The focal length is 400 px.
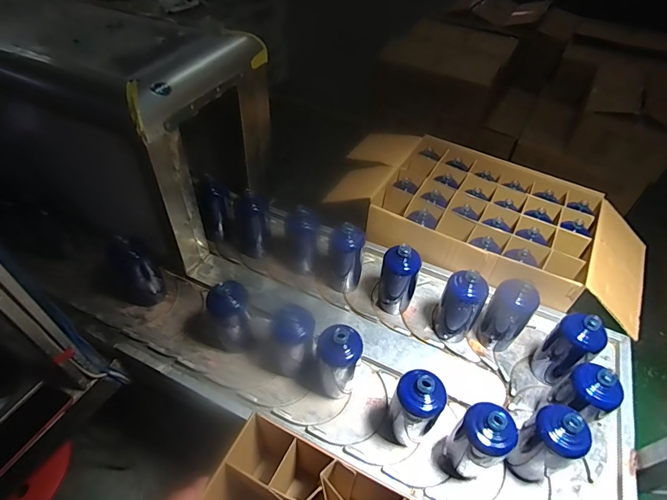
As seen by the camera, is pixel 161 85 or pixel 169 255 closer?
pixel 161 85

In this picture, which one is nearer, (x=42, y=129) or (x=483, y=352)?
(x=483, y=352)

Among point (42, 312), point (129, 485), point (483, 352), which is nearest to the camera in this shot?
point (42, 312)

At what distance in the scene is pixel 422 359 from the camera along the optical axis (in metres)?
0.853

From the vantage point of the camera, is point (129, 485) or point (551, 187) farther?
point (129, 485)

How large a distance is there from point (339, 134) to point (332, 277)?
1310 millimetres

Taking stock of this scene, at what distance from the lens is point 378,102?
1912 mm

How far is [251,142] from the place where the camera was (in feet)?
3.501

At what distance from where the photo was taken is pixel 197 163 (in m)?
1.167

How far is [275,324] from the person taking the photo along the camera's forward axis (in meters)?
0.723

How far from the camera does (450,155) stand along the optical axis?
1205 millimetres

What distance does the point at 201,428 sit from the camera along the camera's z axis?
1.410 metres

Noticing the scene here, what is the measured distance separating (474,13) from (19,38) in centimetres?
234.6

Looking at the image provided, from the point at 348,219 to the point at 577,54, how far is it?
1.802m

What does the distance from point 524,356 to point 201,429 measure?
1109 millimetres

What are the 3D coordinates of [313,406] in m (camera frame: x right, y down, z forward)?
(-0.039, 0.306, 0.779)

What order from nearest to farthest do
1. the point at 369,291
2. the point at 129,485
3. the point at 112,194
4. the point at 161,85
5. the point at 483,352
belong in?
1. the point at 161,85
2. the point at 483,352
3. the point at 369,291
4. the point at 112,194
5. the point at 129,485

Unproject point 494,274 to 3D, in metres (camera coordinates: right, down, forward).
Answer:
(0.386, 0.059, 0.958)

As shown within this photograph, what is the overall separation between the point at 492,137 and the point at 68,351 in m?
1.792

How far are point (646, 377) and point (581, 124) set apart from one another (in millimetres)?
1097

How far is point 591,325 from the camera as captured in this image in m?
0.728

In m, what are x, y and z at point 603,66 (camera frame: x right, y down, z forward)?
(1.282, -0.869, 1.889)

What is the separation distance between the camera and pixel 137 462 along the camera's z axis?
1329 mm
